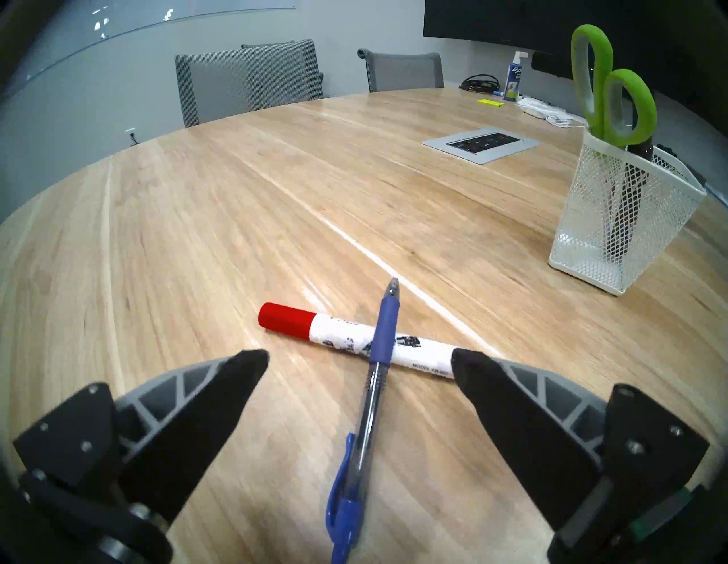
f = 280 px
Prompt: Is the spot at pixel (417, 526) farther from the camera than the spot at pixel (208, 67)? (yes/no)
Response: No

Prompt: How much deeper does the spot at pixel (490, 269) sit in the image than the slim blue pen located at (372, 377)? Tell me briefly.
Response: Just about 3.6 in.

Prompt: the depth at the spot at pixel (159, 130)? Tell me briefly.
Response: Maybe 69.6 in.

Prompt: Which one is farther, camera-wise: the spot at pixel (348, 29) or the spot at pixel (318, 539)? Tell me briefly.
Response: The spot at pixel (348, 29) is the farther one.

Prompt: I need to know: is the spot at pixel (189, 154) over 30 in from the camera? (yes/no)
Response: No

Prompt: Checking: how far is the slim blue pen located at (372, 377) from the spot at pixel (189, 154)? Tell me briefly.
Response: Around 19.7 in.

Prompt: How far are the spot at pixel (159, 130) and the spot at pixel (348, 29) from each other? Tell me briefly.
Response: That's roughly 59.9 in.

